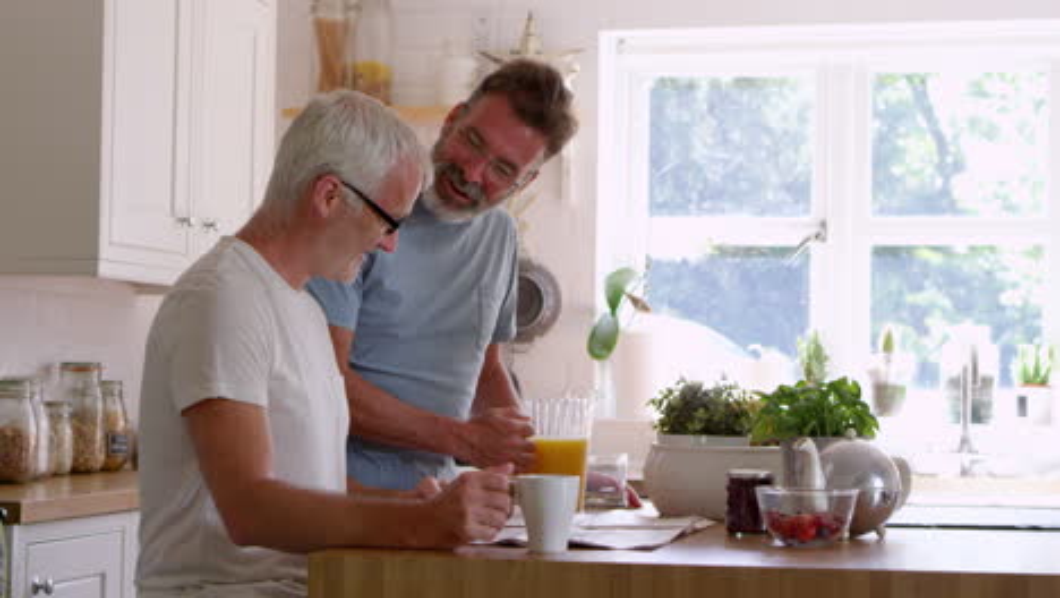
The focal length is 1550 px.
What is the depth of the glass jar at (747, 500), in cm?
193.3
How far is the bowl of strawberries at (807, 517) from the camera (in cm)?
177.6
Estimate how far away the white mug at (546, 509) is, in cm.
165.4
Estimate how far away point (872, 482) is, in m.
1.92
